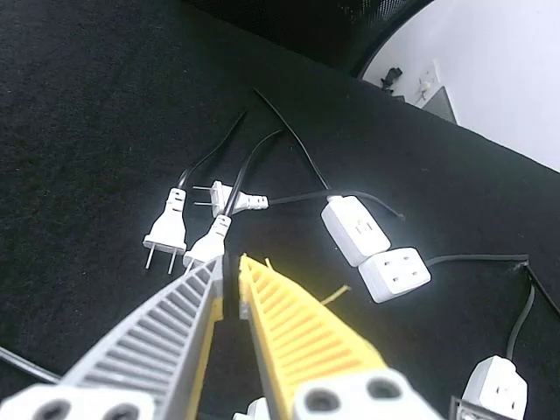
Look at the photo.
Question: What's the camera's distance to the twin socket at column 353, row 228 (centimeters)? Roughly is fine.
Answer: approximately 28 cm

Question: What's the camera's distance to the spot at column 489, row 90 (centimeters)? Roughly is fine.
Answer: approximately 86 cm

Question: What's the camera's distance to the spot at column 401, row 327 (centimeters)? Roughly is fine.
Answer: approximately 27 cm

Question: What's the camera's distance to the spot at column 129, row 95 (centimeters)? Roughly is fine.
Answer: approximately 30 cm

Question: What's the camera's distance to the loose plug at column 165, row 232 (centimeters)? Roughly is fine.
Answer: approximately 23 cm

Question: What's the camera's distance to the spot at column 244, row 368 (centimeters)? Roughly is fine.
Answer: approximately 21 cm

